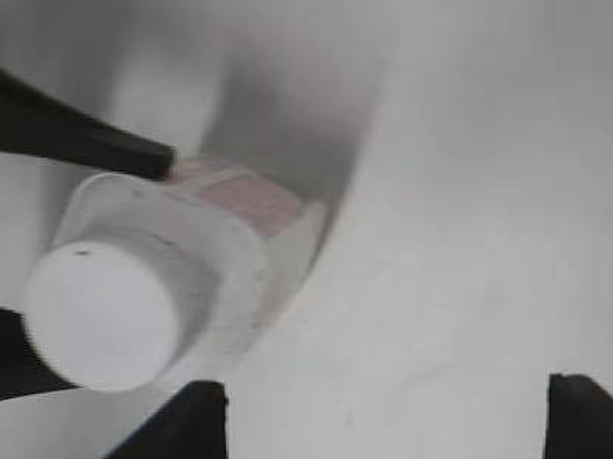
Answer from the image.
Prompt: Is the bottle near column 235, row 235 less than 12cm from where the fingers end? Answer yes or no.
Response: yes

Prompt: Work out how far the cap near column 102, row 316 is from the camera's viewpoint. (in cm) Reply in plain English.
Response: Close to 17.1cm.

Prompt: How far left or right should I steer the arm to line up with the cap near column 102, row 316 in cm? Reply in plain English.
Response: From here, 6.6cm to the left.

